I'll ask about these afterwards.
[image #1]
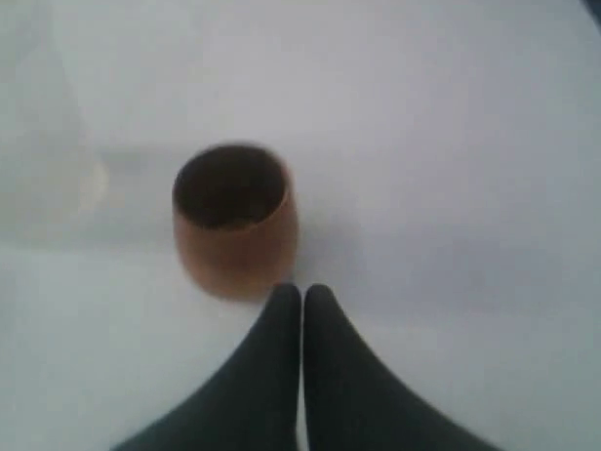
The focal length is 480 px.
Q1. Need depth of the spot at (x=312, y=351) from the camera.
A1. about 91 millimeters

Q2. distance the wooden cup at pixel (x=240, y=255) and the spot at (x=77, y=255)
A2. about 143 millimeters

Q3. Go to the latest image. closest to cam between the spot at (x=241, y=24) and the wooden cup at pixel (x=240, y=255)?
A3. the wooden cup at pixel (x=240, y=255)

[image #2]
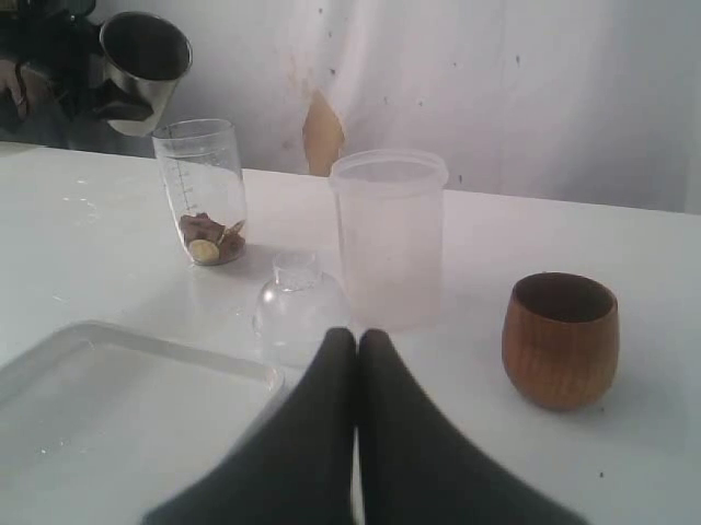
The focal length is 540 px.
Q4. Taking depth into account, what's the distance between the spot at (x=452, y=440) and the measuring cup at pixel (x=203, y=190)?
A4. about 520 millimeters

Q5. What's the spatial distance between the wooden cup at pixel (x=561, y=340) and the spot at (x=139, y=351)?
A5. about 347 millimeters

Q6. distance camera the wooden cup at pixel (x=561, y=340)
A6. about 350 millimeters

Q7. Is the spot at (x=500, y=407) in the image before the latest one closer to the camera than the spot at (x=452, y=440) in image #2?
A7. no

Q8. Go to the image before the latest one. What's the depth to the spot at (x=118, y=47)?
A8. about 470 millimeters

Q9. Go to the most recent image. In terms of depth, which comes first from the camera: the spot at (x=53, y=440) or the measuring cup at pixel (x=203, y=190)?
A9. the spot at (x=53, y=440)

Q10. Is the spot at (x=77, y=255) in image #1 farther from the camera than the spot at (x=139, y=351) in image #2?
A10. no

